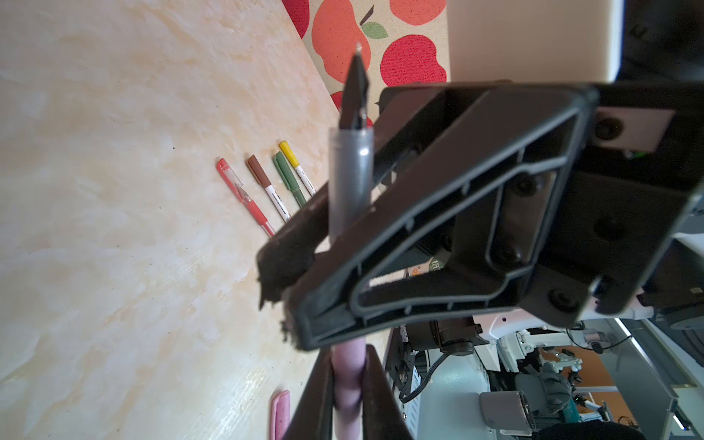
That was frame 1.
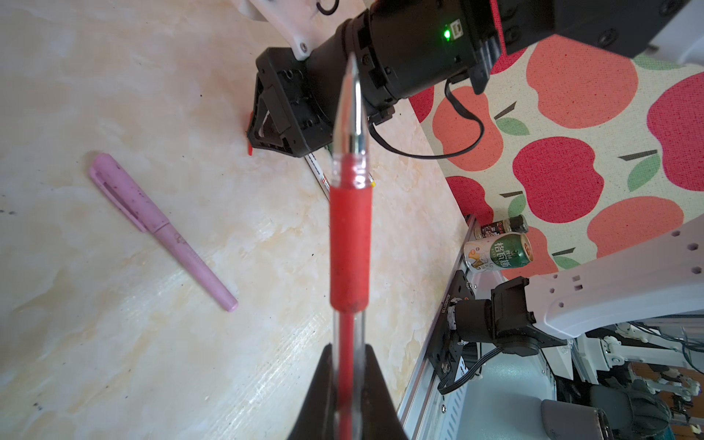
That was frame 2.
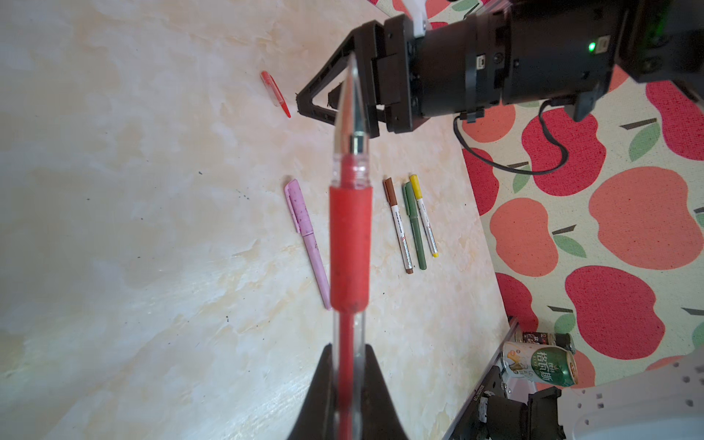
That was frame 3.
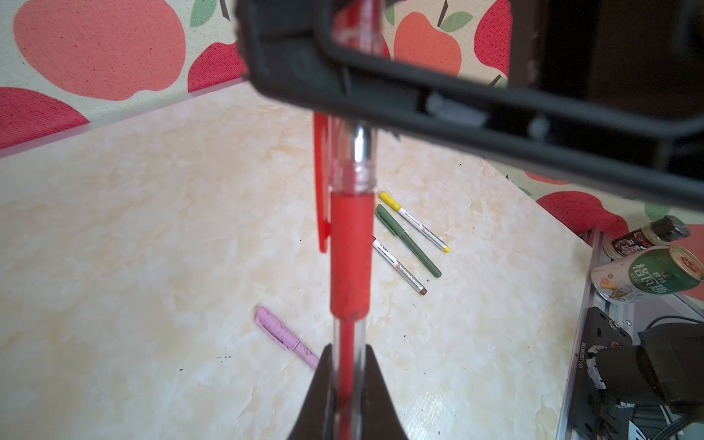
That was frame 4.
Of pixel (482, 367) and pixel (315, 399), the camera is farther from pixel (482, 367).
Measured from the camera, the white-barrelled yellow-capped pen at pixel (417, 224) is 406 millimeters away.
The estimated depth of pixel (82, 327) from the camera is 245 millimeters.
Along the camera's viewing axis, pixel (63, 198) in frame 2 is 158 millimeters out.
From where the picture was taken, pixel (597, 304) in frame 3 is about 541 millimeters away.
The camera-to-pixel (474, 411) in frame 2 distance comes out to 414 millimeters.
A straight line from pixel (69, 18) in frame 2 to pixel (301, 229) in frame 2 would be 236 millimeters long.
